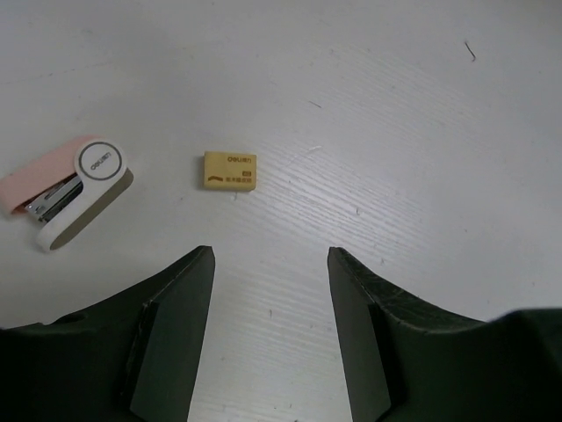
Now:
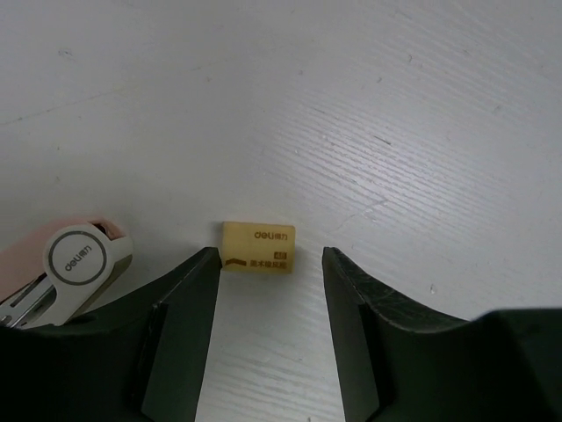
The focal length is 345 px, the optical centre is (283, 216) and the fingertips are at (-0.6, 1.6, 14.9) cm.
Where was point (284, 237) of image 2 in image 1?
[249, 160]
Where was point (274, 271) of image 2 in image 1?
[242, 186]
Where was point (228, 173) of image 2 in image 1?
[207, 121]
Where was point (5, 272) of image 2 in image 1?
[43, 172]
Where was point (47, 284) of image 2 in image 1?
[74, 183]
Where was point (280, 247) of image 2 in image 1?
[246, 168]
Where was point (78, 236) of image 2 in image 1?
[101, 145]
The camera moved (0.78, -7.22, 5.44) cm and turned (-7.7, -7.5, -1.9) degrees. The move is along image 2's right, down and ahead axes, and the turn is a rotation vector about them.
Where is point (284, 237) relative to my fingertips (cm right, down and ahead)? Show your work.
Same point in image 1: (249, 160)
Lens distortion: small
Without the rotation = (249, 160) rotated by (7.7, 7.5, 1.9) degrees = (297, 111)
Parallax in y = 111 - 237 = -126 px
Pixels from centre = 111 - 216 = -105 px
Depth = (focal length * move down - pixels from centre * move ahead) / parallax = (345 * (-7.22) - (-105) * 5.44) / (-126) = (-2490.9 - (-571.2)) / (-126) = -1919.7 / (-126) = 15.2 cm
Right of the camera = (x - centre x) * depth / focal length = (284 - 283) * 15.2 / 345 = 0.0 cm
Down from the camera = (y - centre y) * depth / focal length = (237 - 216) * 15.2 / 345 = 0.9 cm
Offset = (right, down, depth) - fingertips = (0.0, 0.9, 15.2) - (-0.6, 1.6, 14.9) = (0.6, -0.7, 0.3) cm
Is that point where the fingertips would close? maybe
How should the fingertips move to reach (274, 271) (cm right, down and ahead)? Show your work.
Same point in image 1: (242, 186)
Lens distortion: small
Without the rotation = (242, 186) rotated by (7.7, 7.5, 1.9) degrees = (289, 138)
Parallax in y = 138 - 271 = -133 px
Pixels from centre = 138 - 216 = -78 px
Depth = (focal length * move down - pixels from centre * move ahead) / parallax = (345 * (-7.22) - (-78) * 5.44) / (-133) = (-2490.9 - (-424.32)) / (-133) = -2066.58 / (-133) = 15.5 cm
Right of the camera = (x - centre x) * depth / focal length = (274 - 283) * 15.5 / 345 = -0.4 cm
Down from the camera = (y - centre y) * depth / focal length = (271 - 216) * 15.5 / 345 = 2.5 cm
Offset = (right, down, depth) - fingertips = (-0.4, 2.5, 15.5) - (-0.6, 1.6, 14.9) = (0.2, 0.9, 0.6) cm
Is that point where the fingertips would close? maybe
